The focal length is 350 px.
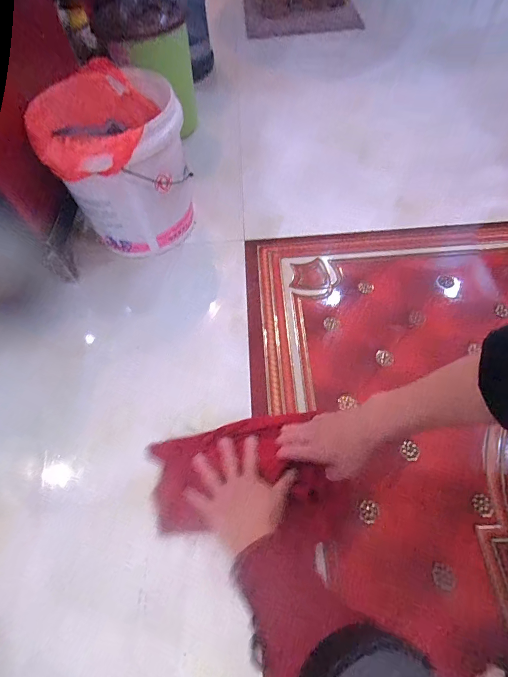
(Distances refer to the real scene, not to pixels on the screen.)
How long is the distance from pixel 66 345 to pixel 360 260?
2.013 ft

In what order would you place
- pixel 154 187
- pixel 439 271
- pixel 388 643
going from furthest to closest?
pixel 439 271, pixel 154 187, pixel 388 643

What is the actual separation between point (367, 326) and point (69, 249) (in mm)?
598

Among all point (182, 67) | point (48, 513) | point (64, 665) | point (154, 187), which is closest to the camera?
point (64, 665)

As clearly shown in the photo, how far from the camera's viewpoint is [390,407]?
0.389 metres

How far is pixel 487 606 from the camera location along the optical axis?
42.5cm

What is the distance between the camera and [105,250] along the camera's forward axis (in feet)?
2.442

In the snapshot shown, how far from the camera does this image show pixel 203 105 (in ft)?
3.521

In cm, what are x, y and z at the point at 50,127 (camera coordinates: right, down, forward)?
(-38.3, -39.8, 66.0)

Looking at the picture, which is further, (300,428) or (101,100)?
(101,100)

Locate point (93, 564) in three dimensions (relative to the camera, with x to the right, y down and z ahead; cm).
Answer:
(-21.3, 29.9, 46.4)

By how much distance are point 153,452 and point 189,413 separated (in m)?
0.082

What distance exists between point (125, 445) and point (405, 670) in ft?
1.503

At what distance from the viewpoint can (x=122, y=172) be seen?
574 mm

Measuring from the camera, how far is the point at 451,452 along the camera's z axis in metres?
0.520

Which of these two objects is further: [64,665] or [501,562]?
[501,562]

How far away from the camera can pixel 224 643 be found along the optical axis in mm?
418

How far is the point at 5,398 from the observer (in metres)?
0.638

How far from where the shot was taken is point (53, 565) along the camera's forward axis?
1.526ft

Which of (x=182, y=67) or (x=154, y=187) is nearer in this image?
(x=154, y=187)

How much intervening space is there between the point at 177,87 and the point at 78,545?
1034 mm

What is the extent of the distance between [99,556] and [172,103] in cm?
71.5

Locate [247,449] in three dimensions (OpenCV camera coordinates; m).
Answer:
(-0.010, 0.167, 0.526)
